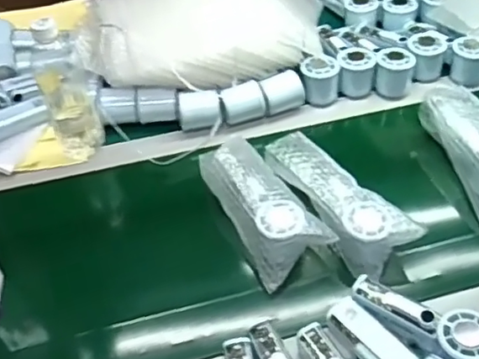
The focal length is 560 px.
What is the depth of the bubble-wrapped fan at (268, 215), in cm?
71.2
